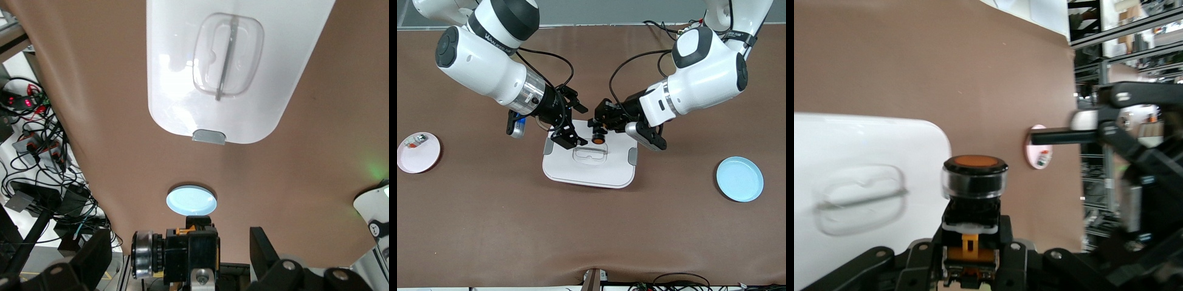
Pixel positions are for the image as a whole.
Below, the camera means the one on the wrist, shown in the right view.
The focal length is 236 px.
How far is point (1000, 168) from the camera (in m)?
0.12
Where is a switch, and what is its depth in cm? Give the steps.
Position in the image: (975, 181)
Edge pixels: (942, 219), (999, 223)
Apparent size = sqrt((999 - 942)^2 + (223 - 219)^2) = 57 px
True size: about 2.8 cm
Depth = focal length * true size / apparent size = 236 * 2.8 / 57 = 11.6 cm
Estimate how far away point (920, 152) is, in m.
0.41
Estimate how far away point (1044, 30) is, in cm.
103.9
